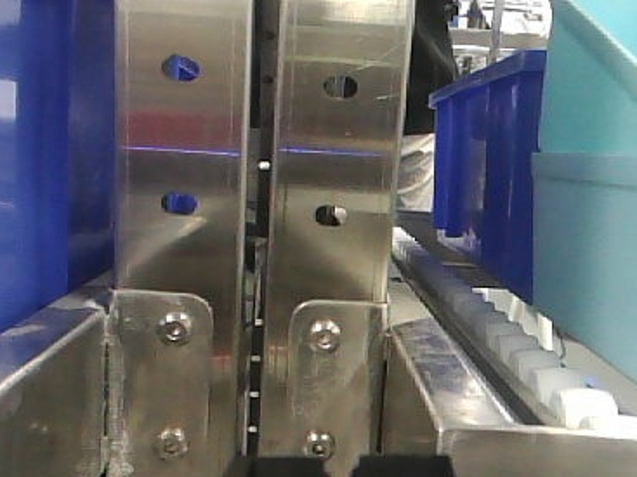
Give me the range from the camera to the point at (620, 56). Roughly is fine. 0.36 m.
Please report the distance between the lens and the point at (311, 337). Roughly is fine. 0.33 m.
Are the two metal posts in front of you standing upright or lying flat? The two metal posts are standing upright.
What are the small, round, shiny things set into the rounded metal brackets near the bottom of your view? They are metal bolts or screws fastening the brackets.
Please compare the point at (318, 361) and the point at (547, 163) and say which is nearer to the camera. The point at (318, 361).
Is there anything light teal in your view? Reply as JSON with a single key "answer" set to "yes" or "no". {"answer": "yes"}
